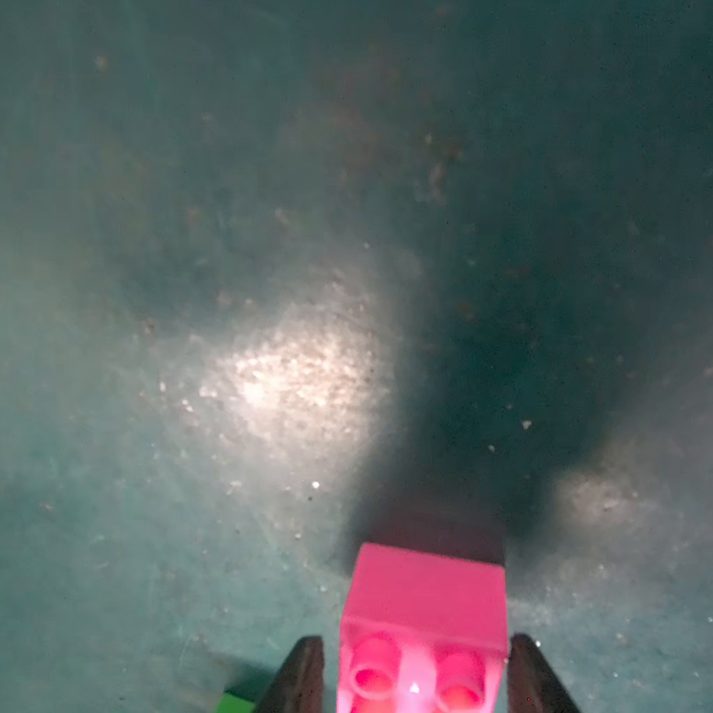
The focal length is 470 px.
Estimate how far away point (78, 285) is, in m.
0.089
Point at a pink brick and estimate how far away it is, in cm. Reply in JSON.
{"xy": [425, 608], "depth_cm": 9.1}
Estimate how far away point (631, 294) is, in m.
0.076
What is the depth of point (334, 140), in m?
0.072
